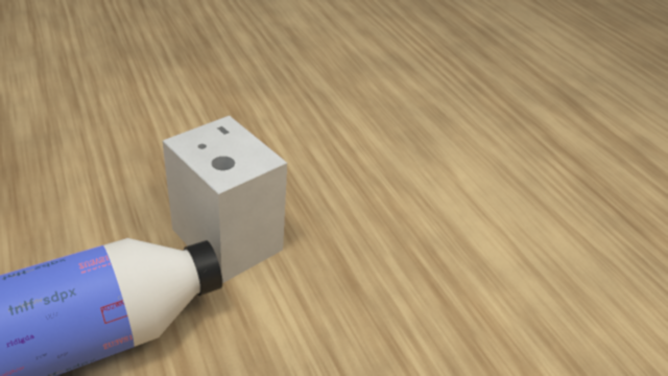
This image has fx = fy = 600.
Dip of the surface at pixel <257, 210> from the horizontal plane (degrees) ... 90°
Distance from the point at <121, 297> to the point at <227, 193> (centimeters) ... 8 centimetres
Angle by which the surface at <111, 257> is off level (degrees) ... 4°
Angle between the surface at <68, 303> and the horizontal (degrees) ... 33°
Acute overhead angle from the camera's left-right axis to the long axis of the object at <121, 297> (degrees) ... 30°
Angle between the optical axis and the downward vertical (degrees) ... 50°
